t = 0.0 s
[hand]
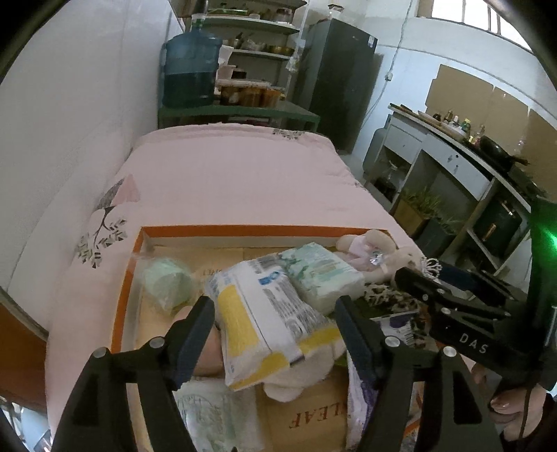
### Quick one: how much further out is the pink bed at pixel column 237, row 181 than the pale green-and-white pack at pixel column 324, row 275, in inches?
6.6

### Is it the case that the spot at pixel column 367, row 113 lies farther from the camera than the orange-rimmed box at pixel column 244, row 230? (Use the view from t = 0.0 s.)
Yes

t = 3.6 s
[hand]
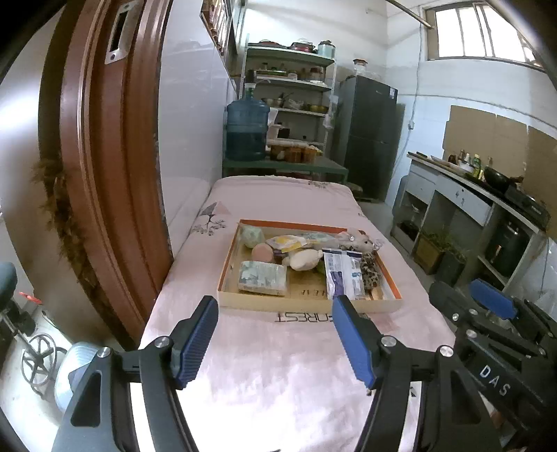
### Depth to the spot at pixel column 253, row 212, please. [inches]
23.3

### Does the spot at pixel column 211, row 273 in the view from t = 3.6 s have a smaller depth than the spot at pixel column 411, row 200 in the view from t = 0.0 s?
Yes

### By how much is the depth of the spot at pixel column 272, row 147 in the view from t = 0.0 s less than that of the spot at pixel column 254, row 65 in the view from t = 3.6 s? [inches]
54.3

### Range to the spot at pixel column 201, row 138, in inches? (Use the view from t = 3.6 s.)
22.9

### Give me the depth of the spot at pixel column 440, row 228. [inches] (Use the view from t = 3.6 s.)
50.7

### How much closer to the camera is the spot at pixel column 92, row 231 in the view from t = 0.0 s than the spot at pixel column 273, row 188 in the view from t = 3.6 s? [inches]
21.6

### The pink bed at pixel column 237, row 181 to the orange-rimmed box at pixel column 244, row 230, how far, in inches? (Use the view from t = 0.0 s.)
6.0

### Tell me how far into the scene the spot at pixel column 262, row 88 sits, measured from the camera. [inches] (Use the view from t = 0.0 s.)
32.6

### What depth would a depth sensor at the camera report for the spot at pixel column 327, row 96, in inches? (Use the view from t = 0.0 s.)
66.3

